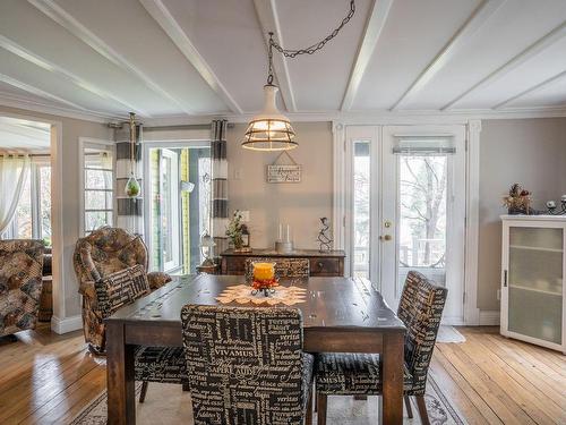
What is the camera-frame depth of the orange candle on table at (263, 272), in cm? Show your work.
Edge pixels: (252, 271), (274, 271)
Real size across the view ≈ 13.0 cm
Size in pixels = 274 − 252 = 22 px
Focal length ≈ 360 px
Distance from the camera = focal length × real size ÷ size in pixels = 360 × 13.0 ÷ 22 = 212.7 cm
